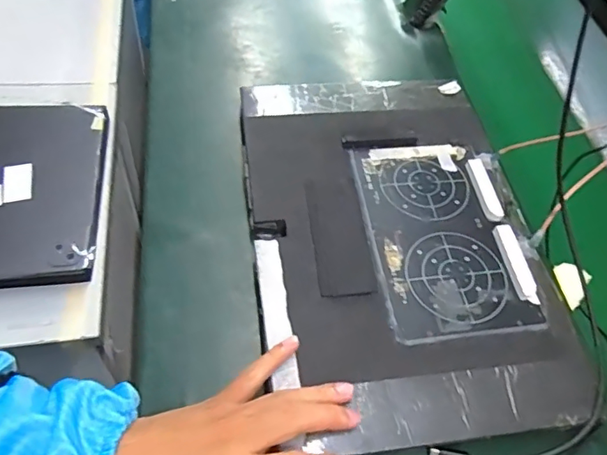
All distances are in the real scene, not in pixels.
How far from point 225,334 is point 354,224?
149 millimetres

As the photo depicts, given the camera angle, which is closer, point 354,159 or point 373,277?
point 373,277

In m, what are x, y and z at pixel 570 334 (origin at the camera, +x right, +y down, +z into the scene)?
(0.224, 0.089, 0.416)

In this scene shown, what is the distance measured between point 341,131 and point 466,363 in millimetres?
257

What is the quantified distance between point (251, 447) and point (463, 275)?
229mm

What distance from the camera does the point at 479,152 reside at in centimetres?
52.5

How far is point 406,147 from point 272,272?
0.198m

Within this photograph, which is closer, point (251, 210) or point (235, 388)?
point (235, 388)

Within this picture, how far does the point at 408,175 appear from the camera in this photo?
49.6 centimetres

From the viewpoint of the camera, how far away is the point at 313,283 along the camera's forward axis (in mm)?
430

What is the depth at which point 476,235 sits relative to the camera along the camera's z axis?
46.2 cm

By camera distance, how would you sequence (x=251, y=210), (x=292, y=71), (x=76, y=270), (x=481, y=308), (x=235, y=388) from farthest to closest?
(x=292, y=71) → (x=76, y=270) → (x=251, y=210) → (x=481, y=308) → (x=235, y=388)

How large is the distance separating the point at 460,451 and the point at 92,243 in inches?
16.50

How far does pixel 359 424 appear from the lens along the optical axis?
1.212ft

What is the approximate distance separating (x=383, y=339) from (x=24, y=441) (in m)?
0.257

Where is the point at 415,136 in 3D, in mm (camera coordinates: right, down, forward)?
(119, -97, 523)

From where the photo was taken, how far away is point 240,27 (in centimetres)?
63.8

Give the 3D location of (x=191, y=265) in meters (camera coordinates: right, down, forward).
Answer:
(-0.101, 0.034, 0.460)

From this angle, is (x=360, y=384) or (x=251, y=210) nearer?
(x=360, y=384)

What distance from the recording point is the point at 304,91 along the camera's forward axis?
1.814ft

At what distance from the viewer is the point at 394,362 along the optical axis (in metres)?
0.397

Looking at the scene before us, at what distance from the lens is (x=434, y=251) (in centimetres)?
45.1

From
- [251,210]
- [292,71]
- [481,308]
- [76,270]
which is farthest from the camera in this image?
[292,71]
